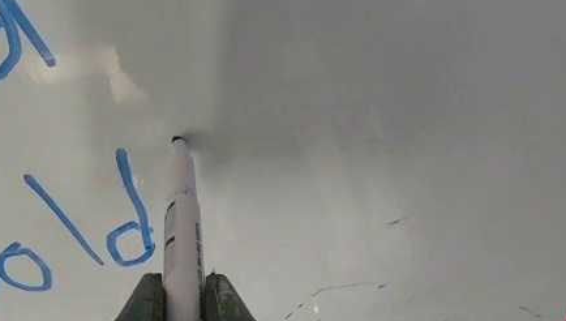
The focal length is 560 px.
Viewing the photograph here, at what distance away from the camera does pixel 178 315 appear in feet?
0.37

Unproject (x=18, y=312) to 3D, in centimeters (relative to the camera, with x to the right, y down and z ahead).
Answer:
(-11.0, 6.3, 21.5)

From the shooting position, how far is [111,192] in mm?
189

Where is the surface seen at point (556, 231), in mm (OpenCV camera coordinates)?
(102, 28, 230)

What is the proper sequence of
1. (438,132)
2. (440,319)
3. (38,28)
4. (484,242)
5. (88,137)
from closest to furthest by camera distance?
(38,28) < (88,137) < (438,132) < (484,242) < (440,319)

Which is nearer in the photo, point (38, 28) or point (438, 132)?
point (38, 28)

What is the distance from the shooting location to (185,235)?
14.0cm

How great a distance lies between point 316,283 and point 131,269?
0.247ft

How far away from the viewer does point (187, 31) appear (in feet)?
0.53

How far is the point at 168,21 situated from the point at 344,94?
0.192 ft

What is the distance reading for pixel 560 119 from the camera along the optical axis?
0.20m

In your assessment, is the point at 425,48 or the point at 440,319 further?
the point at 440,319

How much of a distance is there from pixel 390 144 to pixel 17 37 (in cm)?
12.1

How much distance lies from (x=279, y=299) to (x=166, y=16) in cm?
12.7

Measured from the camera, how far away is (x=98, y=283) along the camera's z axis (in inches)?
8.37

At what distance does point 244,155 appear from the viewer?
0.618 ft

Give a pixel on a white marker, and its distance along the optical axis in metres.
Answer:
[181, 219], 0.145 metres

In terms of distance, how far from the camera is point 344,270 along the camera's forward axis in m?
0.23
